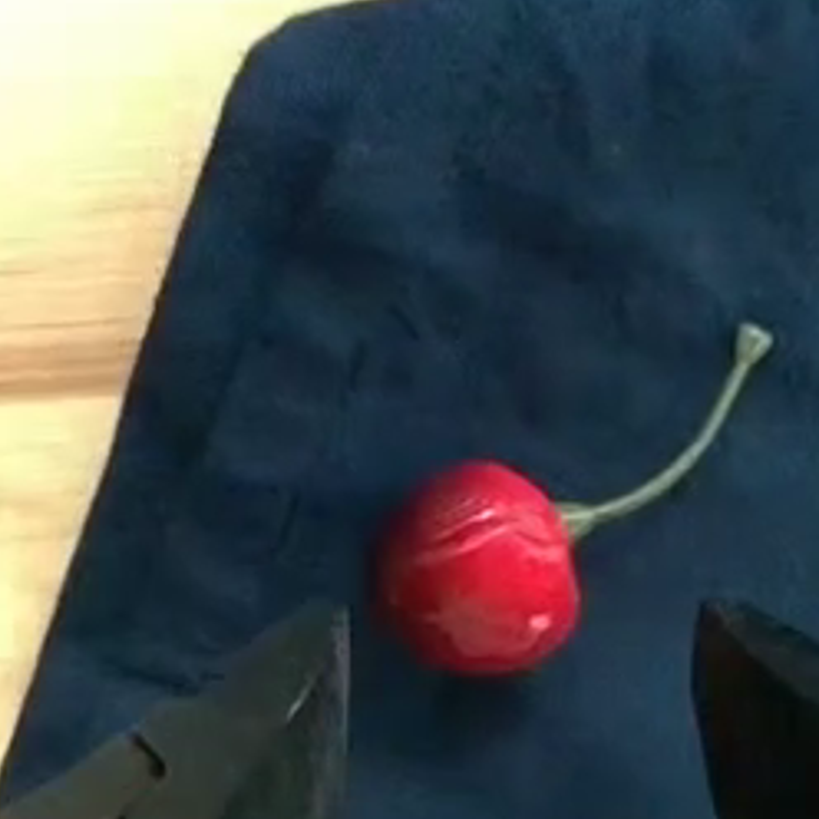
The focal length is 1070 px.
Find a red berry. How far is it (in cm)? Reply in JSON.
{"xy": [477, 569], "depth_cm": 11.0}
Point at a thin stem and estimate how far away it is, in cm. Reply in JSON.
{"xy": [579, 513], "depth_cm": 12.1}
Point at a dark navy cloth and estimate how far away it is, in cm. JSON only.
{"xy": [734, 94], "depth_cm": 11.0}
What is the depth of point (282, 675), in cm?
8.6
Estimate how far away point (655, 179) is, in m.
0.112
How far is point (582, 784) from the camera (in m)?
0.127
